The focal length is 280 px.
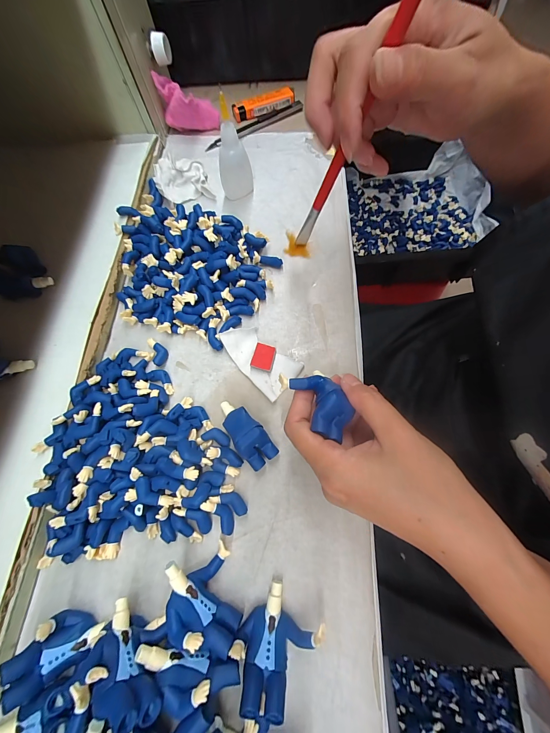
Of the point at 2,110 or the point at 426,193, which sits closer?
the point at 2,110

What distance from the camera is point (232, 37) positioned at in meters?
0.345

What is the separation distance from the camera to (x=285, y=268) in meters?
0.275

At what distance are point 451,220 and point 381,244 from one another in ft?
0.506

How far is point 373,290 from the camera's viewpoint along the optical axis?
1.855ft

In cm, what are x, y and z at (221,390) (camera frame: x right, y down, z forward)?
(-4.5, 2.1, 23.8)

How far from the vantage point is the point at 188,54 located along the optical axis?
1.189 feet

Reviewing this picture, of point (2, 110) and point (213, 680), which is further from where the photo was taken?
point (2, 110)

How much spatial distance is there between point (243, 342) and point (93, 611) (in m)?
0.213

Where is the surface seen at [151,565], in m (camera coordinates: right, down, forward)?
(-0.086, 0.137, 0.195)

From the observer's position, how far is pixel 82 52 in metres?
0.270

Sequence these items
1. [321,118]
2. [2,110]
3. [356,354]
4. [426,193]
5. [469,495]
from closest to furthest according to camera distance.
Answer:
[469,495]
[321,118]
[356,354]
[2,110]
[426,193]

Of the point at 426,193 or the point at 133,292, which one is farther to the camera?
the point at 426,193

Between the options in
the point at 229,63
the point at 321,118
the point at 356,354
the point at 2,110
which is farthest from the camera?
the point at 229,63

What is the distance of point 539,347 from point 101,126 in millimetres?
473

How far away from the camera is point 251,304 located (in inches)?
10.16

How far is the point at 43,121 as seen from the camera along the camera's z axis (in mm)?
324

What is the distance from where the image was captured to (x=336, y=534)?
19.3 cm

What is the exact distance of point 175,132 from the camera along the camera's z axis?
360mm

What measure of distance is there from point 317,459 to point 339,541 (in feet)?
0.258

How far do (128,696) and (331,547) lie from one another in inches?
5.01

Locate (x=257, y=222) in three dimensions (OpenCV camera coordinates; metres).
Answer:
(-0.019, -0.154, 0.301)

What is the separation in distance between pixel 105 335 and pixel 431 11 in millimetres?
289
